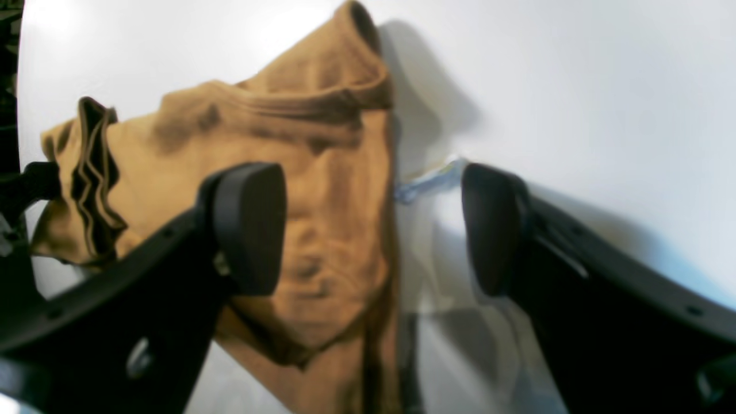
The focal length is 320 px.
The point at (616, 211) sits 4.5 in from the camera.
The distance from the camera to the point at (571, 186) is 4.7 in.
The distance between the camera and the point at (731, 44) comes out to 3.5 in.
